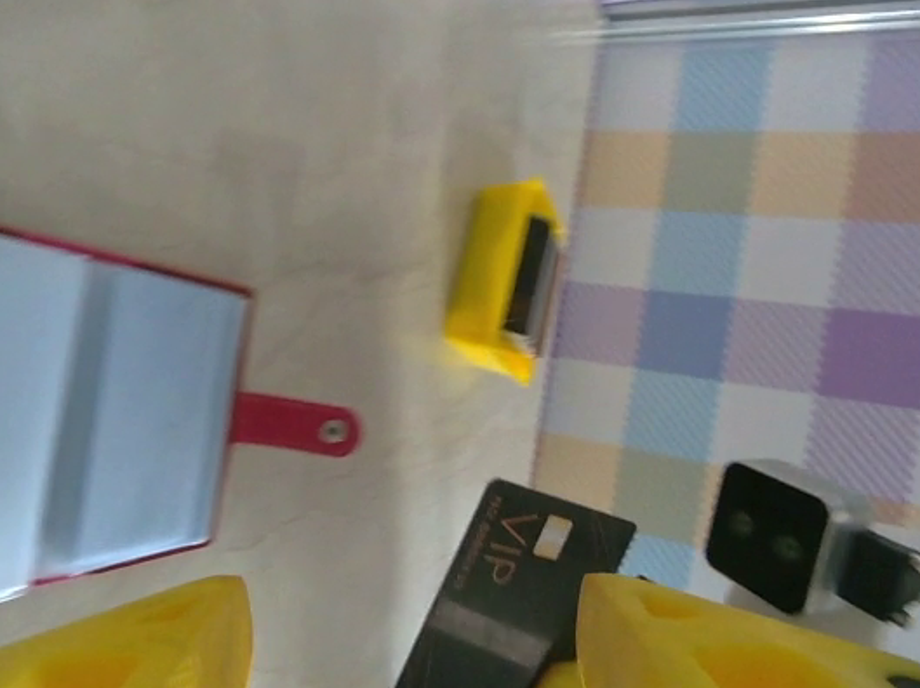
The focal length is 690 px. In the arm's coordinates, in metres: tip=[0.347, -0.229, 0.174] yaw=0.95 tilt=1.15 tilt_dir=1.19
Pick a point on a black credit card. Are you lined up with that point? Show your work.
Black credit card: at (500, 621)
Spot straight below the gripper: left of the image
Error right in the image ≈ 0.076 m
Error up in the image ≈ -0.054 m
Image right, in the arm's axes = (cos(yaw), sin(yaw)) = (cos(0.95), sin(0.95)) = (0.582, 0.813)
Image up, in the arm's axes = (-sin(yaw), cos(yaw)) = (-0.813, 0.582)
Move = error right × image right + error up × image up = 0.076 × (0.582, 0.813) + (-0.054) × (-0.813, 0.582) = (0.088, 0.030) m
Target = tip + move = (0.347, -0.229) + (0.088, 0.030) = (0.435, -0.199) m
Distance to move = √(0.088² + 0.030²) = 0.093 m
Lined up (within 0.02 m)? 0.093 ≥ 0.02, so no
